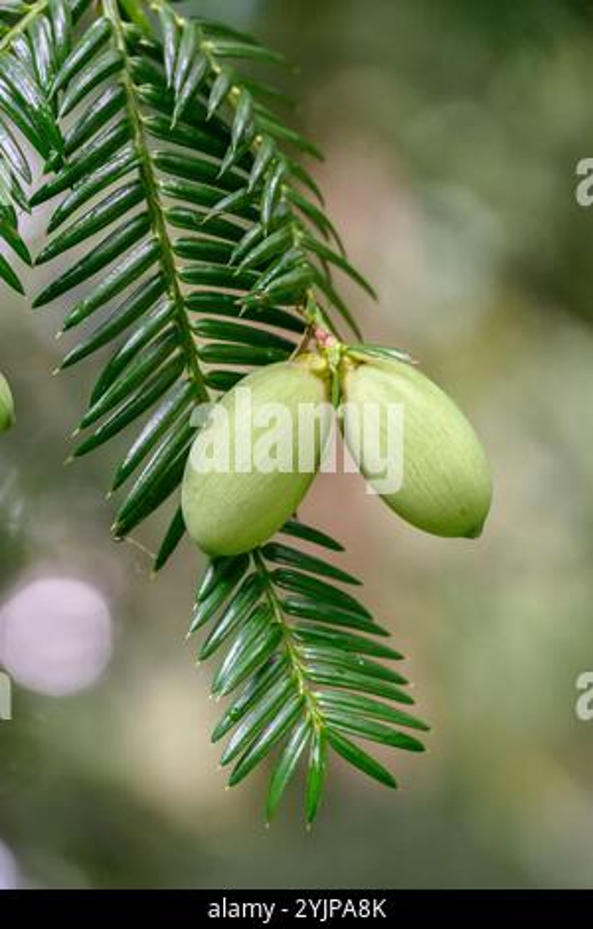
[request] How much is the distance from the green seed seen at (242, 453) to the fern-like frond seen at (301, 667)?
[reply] Somewhere around 4.3 centimeters.
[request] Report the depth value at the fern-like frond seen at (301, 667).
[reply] The fern-like frond seen at (301, 667) sits about 24.0 centimeters away.
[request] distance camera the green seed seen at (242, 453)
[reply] Close to 21.1 centimeters.
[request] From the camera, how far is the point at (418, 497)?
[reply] It's about 21.2 centimeters away.
